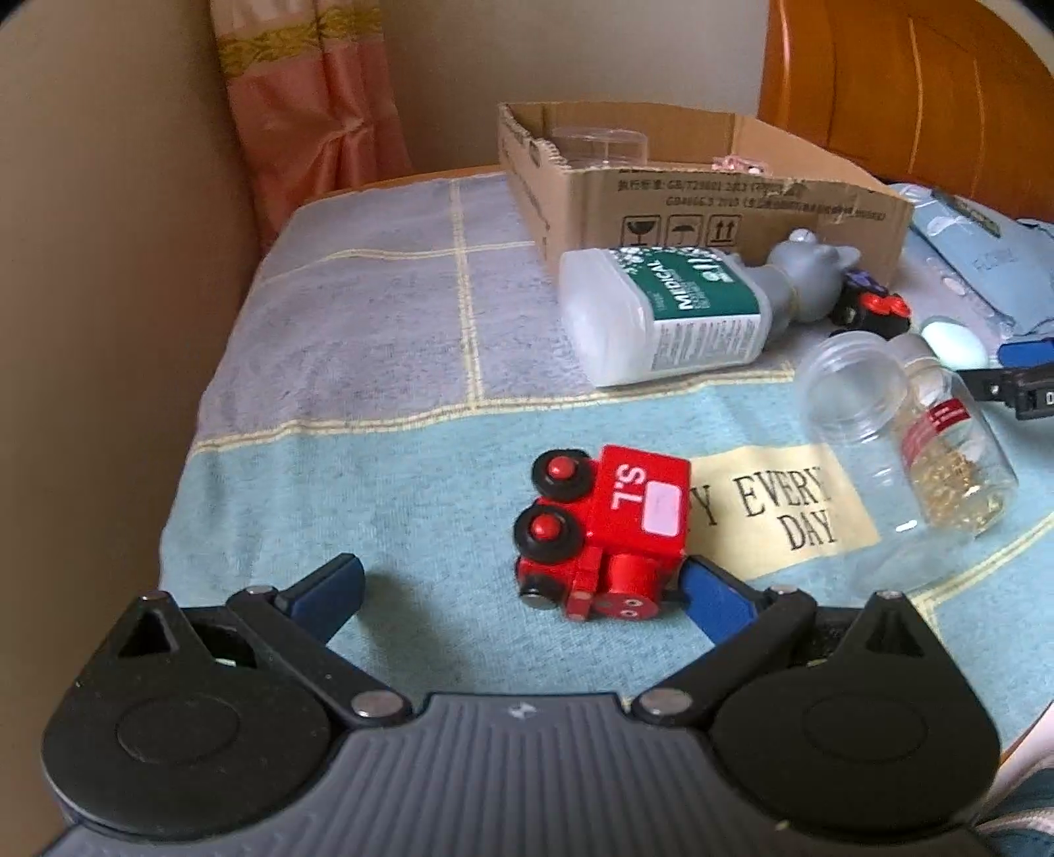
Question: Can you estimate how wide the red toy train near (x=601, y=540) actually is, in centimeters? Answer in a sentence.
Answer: Side to side, the width of the red toy train near (x=601, y=540) is about 4.7 centimeters.

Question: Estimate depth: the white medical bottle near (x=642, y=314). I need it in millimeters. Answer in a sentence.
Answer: The depth of the white medical bottle near (x=642, y=314) is 182 millimeters.

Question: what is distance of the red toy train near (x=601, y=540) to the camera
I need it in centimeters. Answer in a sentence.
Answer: The red toy train near (x=601, y=540) is at a depth of 12.6 centimeters.

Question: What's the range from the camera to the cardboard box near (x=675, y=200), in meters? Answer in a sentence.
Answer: The cardboard box near (x=675, y=200) has a depth from the camera of 0.209 meters.

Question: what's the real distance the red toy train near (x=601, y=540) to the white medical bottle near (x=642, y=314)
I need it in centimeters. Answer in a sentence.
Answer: distance from the red toy train near (x=601, y=540) to the white medical bottle near (x=642, y=314) is roughly 9.7 centimeters

